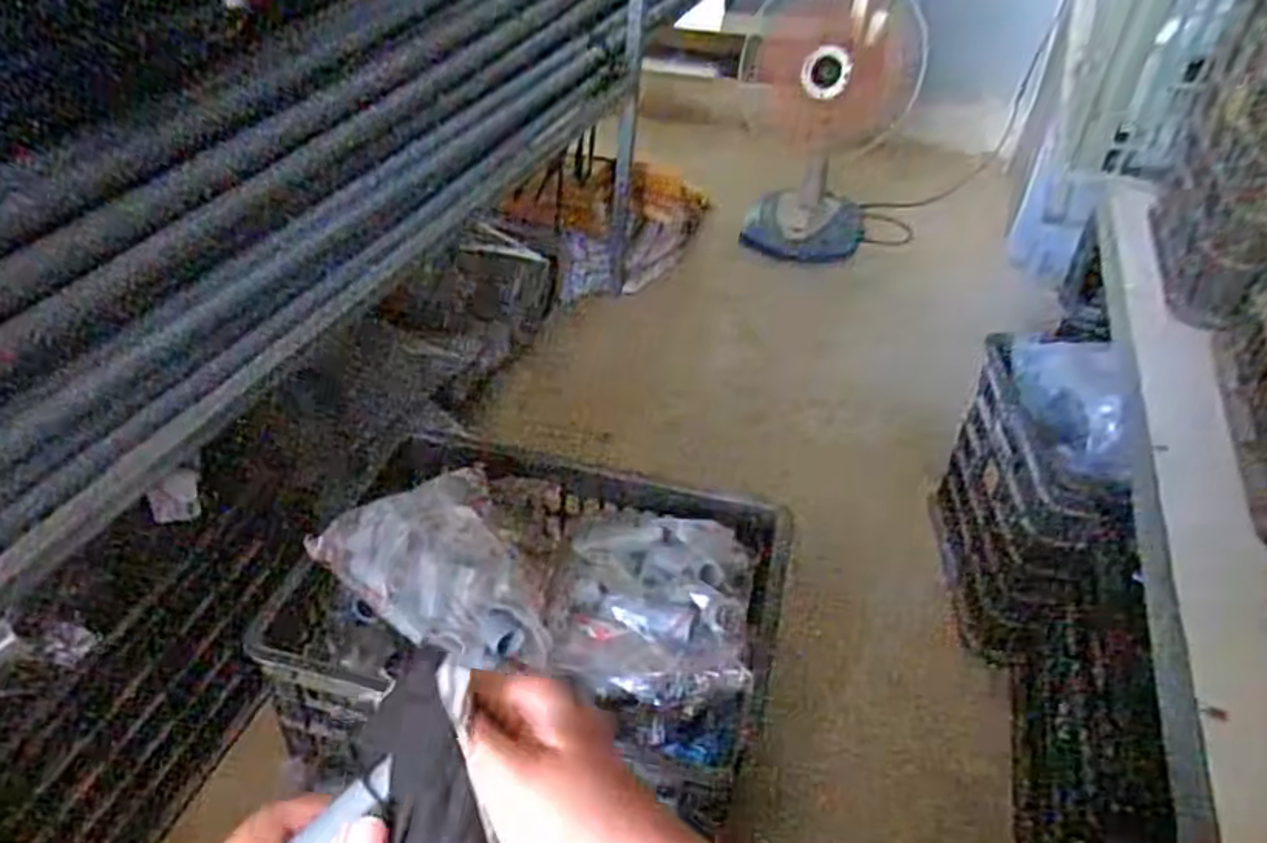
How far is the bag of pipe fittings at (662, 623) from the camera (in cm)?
88.2
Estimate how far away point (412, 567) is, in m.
0.799
